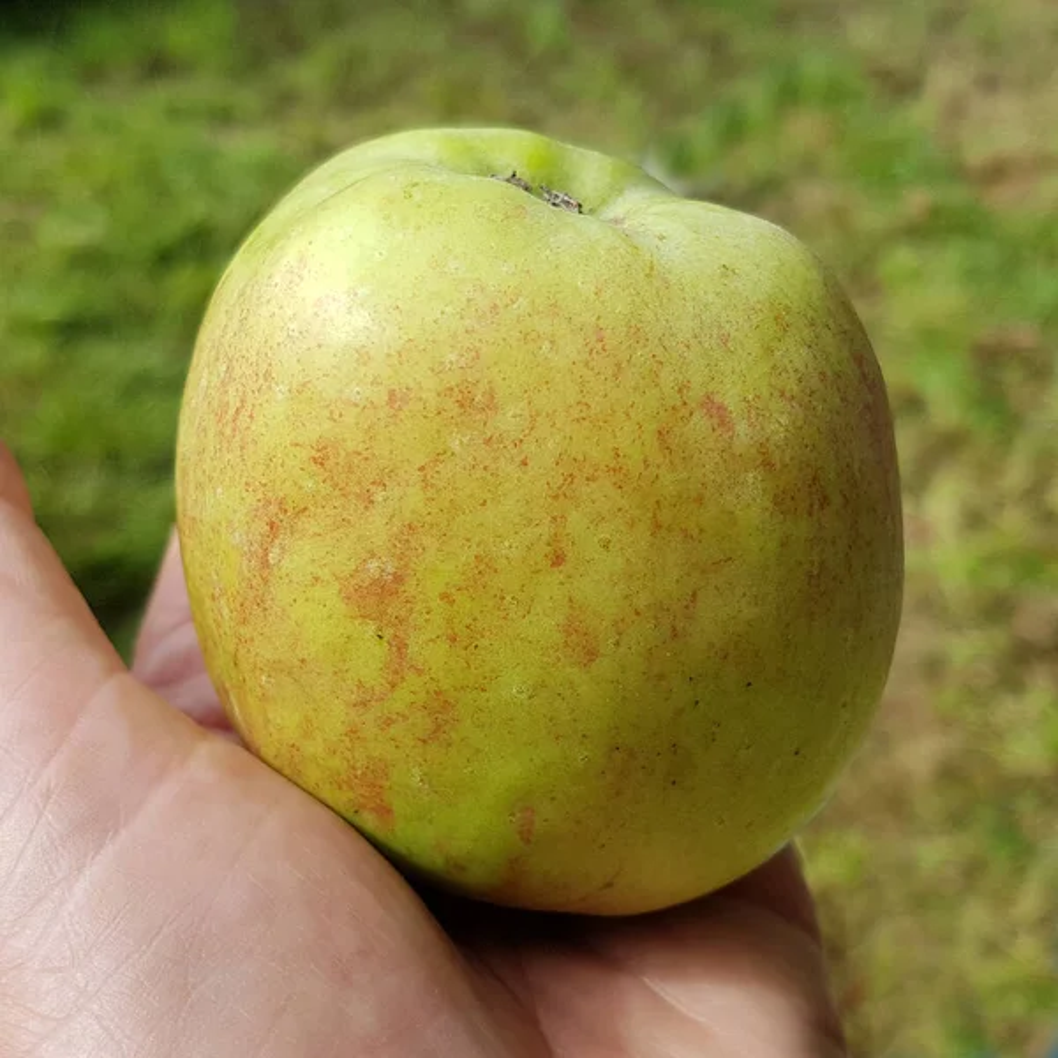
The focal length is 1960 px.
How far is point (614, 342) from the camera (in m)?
0.189
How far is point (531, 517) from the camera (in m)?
0.188
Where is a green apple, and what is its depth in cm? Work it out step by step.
Location: (542, 521)
Opposite edges: (341, 156), (737, 875)
Span in the image = √((737 − 341)² + (875 − 156)²) = 821 px
True span ≈ 8.1 cm
Depth = focal length × true span ÷ span in the image = 1960 × 8.1 ÷ 821 = 19.3 cm
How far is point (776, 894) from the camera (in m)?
0.253
